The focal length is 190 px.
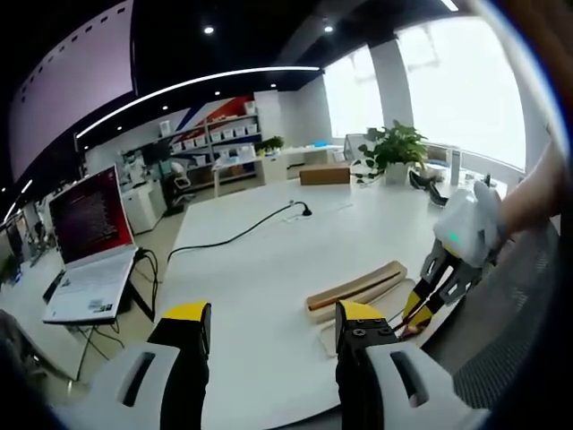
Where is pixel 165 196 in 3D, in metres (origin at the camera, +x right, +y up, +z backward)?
(-2.618, 0.483, -3.659)

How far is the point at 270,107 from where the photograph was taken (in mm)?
4941

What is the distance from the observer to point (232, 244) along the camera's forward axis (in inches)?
24.28

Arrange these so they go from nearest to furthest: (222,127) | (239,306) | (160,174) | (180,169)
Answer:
(239,306) < (160,174) < (180,169) < (222,127)

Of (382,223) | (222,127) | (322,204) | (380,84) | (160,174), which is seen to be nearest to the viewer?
(382,223)

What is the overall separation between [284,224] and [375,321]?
621mm

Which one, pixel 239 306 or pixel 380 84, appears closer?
pixel 239 306

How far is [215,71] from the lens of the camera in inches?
127.22

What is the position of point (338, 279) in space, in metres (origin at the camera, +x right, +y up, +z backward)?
(0.129, -0.139, -0.398)

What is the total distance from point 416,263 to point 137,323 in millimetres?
2049

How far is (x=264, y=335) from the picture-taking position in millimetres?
296

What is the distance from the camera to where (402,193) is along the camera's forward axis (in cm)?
80.8

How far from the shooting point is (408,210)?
0.63 m

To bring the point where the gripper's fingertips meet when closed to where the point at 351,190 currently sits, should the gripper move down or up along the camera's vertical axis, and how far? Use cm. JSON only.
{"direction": "up", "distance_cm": 19.6}

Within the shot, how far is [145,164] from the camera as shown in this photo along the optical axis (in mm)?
3272

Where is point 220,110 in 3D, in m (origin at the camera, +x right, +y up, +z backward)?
(-1.809, 3.180, -4.753)

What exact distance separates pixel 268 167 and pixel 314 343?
304.1 cm

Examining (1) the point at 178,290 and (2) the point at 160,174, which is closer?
(1) the point at 178,290

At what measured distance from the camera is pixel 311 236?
0.59 meters

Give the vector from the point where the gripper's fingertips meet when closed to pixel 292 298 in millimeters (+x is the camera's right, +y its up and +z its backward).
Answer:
(25, -118, -248)

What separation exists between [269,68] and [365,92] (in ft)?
7.66

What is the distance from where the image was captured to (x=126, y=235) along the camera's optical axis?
39.9cm

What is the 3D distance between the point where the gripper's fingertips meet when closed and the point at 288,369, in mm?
213

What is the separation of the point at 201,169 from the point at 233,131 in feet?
4.61

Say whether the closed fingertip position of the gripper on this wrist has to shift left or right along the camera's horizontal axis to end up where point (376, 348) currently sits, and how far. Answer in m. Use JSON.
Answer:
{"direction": "right", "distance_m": 0.042}

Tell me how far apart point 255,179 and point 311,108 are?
2.67m

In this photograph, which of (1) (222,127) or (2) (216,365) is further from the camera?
(1) (222,127)
